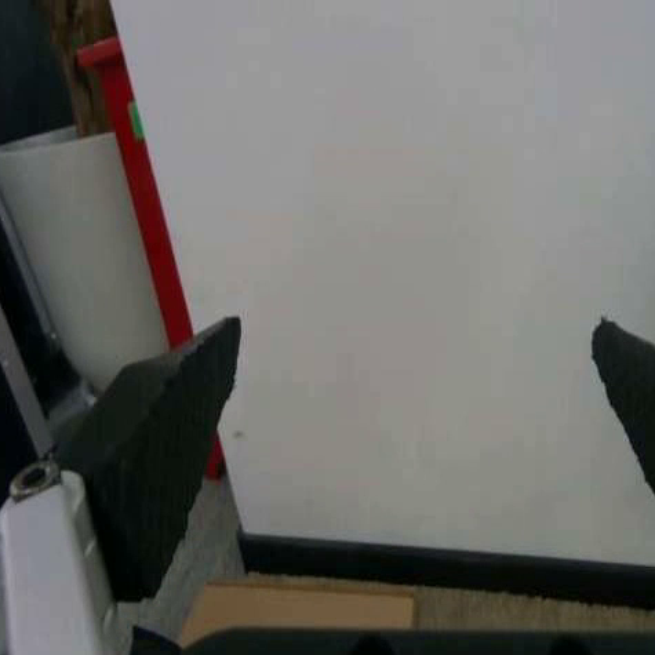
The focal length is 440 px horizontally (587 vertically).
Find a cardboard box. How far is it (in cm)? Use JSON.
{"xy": [225, 606], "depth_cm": 57.9}
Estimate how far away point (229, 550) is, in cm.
72.5
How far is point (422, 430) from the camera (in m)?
0.547
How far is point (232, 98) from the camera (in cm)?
45.9
